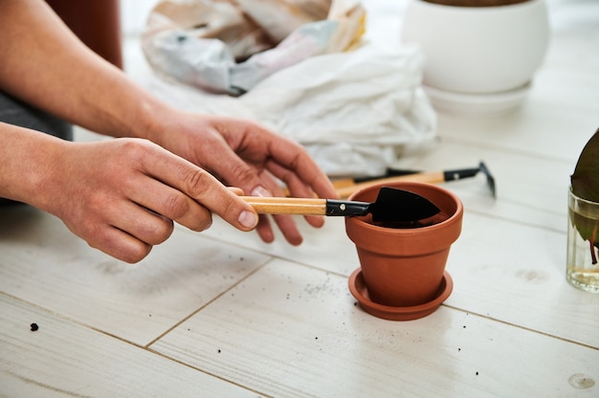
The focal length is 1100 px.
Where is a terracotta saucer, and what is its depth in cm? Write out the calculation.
Location: (397, 311)
Edges: (352, 295), (444, 300)
Span in the image = √((444 - 352)² + (300 - 295)²) = 92 px
Actual span ≈ 7.1 cm
Distance = focal length · actual span / span in the image = 1100 · 7.1 / 92 = 84.9 cm
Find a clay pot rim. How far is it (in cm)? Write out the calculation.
Location: (409, 230)
Edges: (346, 217), (463, 209)
Span in the image = √((463 - 346)² + (217 - 209)²) = 117 px
Actual span ≈ 8.6 cm
Distance = focal length · actual span / span in the image = 1100 · 8.6 / 117 = 80.9 cm
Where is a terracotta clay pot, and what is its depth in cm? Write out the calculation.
Location: (405, 255)
Edges: (379, 315), (434, 185)
Span in the image = √((434 - 379)² + (315 - 185)²) = 141 px
Actual span ≈ 10.6 cm
Distance = focal length · actual span / span in the image = 1100 · 10.6 / 141 = 82.7 cm
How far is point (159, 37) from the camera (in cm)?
116.4
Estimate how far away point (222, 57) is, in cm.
116.1
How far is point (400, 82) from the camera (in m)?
1.115
